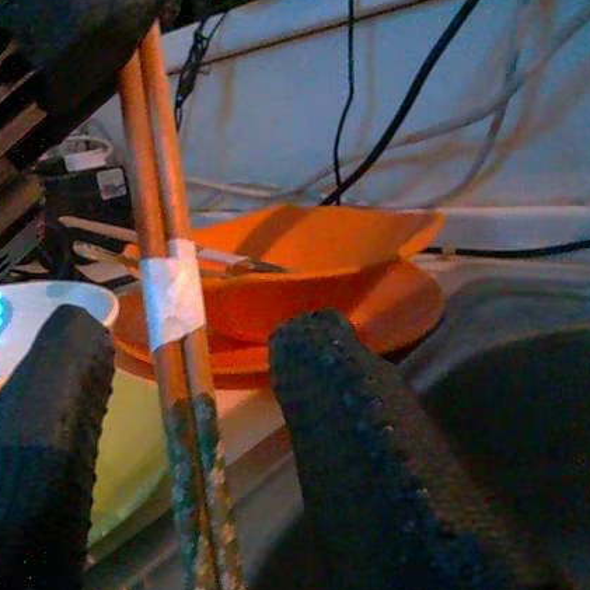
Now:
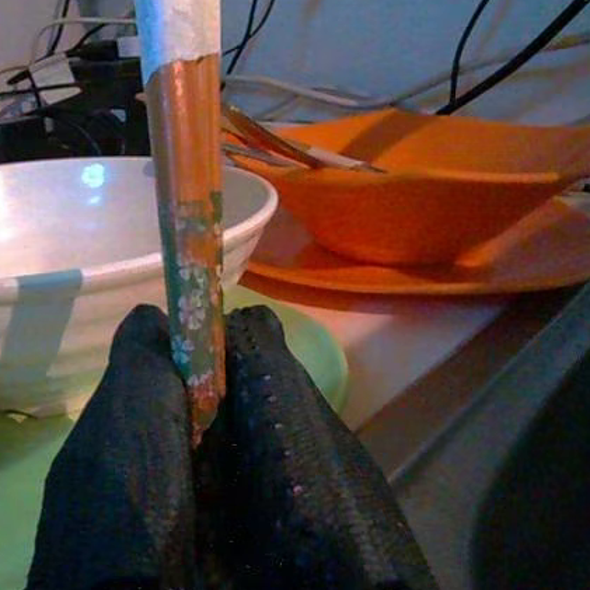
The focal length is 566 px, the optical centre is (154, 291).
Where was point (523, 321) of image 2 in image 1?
hidden
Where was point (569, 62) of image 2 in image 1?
[426, 149]
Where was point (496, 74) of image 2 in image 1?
[360, 169]
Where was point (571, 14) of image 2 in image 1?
[398, 122]
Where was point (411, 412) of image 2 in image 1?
[245, 474]
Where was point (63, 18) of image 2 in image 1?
hidden
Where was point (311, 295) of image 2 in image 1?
hidden
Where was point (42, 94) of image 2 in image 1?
hidden
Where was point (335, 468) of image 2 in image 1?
on the gripper
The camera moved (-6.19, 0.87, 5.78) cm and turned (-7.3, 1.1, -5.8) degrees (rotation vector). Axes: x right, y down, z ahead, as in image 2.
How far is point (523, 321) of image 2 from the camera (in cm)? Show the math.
Same point in image 1: hidden, so can't triangulate
Estimated depth: about 24.3 cm
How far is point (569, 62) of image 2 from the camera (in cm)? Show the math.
Same point in image 1: (426, 149)
Lens distortion: small
With the camera's turn undone = (426, 149) rotated by (7.3, -1.1, 5.8) degrees = (440, 100)
Parallax in x = 440 - 569 = -129 px
Pixels from centre = 440 - 154 = 286 px
Depth = (focal length * move right - pixels from centre * move ahead) / parallax = (566 * (-6.19) - 286 * 5.78) / (-129) = (-3503.54 - 1653.08) / (-129) = -5156.62 / (-129) = 40.0 cm
